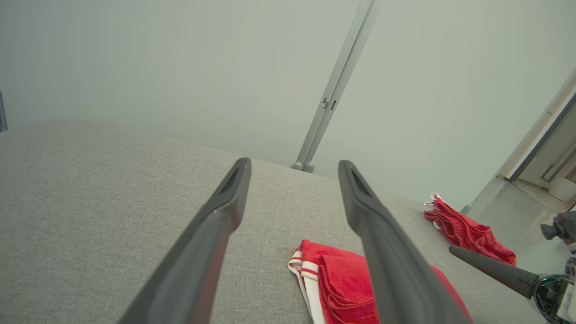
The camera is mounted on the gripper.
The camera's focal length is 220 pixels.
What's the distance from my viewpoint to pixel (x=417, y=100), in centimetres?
It's about 79.0 cm away.
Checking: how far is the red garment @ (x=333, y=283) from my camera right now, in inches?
Roughly 8.6 in.
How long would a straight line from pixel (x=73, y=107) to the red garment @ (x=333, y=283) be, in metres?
They're about 0.840 m apart.
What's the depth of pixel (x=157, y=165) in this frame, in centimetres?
It's about 33.3 cm away.
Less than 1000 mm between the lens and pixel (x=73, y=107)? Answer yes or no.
yes
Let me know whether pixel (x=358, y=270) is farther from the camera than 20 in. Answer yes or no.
no
